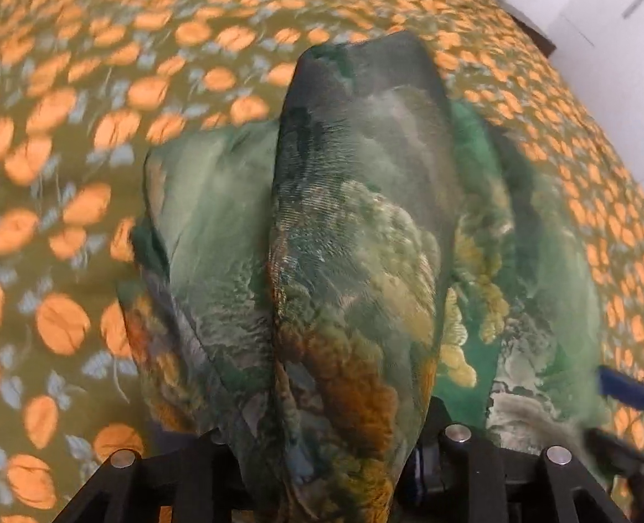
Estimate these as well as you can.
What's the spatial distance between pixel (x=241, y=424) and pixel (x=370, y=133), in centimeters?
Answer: Around 7.8 centimeters, point to point.
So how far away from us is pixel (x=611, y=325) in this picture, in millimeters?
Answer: It's about 324 millimeters away.
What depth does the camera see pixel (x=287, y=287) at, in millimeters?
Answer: That's 72 millimeters.
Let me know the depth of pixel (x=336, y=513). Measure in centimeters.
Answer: The camera is 5.8 centimeters from pixel (x=336, y=513).
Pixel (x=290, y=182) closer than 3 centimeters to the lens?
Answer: No
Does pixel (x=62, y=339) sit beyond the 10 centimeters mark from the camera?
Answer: Yes
